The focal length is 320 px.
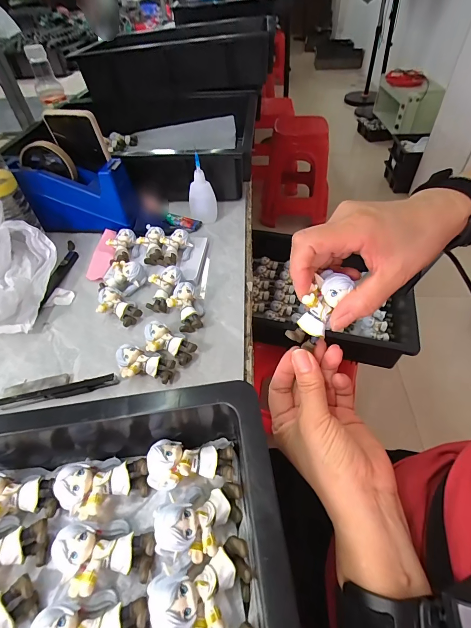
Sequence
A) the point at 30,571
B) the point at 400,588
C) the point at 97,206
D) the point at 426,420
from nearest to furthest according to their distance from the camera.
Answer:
the point at 400,588 < the point at 30,571 < the point at 97,206 < the point at 426,420

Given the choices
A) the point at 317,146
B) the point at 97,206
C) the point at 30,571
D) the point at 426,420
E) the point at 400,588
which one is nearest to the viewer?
the point at 400,588

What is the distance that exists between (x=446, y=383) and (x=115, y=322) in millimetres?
1171

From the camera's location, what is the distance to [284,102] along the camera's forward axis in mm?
1287

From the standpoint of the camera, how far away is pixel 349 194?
5.528 ft

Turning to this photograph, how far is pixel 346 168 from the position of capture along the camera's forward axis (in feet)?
5.54

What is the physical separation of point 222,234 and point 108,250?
6.87 inches

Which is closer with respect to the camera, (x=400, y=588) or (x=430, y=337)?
(x=400, y=588)

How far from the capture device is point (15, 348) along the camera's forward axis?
1.250 feet

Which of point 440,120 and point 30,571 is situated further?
point 440,120

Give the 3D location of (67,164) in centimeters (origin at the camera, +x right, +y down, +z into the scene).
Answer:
(-25.2, -22.5, 48.3)

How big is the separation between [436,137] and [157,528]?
1587 millimetres

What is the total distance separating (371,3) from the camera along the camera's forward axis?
42.69 inches

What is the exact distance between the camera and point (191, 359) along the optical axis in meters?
0.35

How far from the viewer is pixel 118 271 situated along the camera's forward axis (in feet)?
1.37

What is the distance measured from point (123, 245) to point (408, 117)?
58.47 inches

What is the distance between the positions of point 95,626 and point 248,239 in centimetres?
45.4

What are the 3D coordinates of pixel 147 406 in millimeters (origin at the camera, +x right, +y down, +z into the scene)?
(-61, 64, 221)

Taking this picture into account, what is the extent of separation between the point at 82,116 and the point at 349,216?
1.364ft

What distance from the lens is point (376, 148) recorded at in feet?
5.15

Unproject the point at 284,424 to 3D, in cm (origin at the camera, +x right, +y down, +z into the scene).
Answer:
(3.9, 8.7, 25.4)

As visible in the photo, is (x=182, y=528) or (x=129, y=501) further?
(x=129, y=501)

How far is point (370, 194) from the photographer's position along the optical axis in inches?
65.29
